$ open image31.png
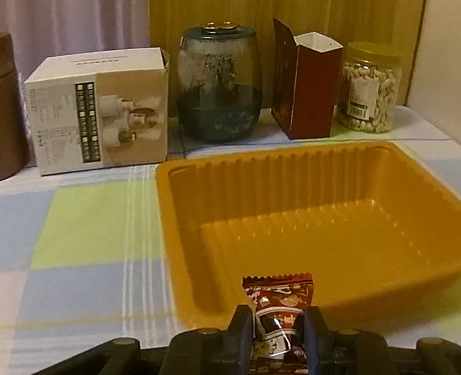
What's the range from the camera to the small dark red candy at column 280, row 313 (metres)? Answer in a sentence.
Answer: It's roughly 0.15 m from the lens.
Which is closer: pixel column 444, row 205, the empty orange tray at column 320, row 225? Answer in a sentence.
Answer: Pixel column 444, row 205 is closer.
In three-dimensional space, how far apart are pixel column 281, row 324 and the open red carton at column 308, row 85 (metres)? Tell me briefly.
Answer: Around 0.44 m, point to point.
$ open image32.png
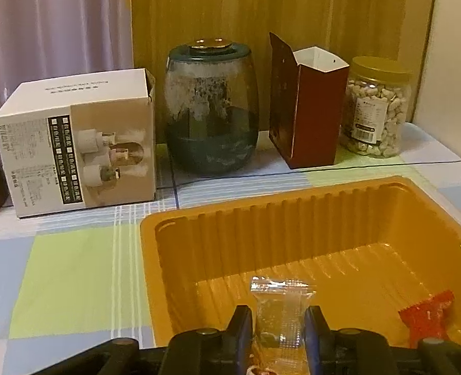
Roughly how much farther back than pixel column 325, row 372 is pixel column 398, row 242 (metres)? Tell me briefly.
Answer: by 0.28 m
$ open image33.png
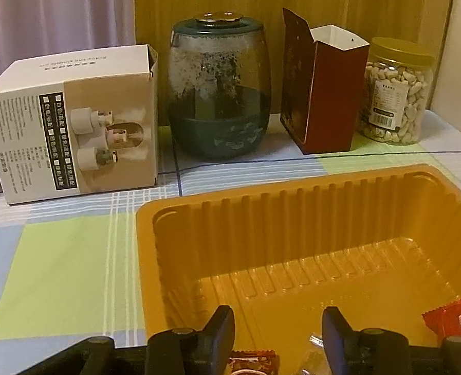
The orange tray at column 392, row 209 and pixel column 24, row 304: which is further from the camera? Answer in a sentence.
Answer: The orange tray at column 392, row 209 is further.
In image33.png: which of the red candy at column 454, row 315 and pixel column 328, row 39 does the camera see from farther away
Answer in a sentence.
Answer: Pixel column 328, row 39 is further.
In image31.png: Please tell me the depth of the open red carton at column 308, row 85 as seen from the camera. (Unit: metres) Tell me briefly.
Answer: Close to 0.53 m.
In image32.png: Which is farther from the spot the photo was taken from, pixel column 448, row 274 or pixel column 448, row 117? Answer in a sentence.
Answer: That would be pixel column 448, row 117.
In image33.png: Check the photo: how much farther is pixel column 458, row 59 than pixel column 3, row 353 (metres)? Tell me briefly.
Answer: Close to 0.31 m.
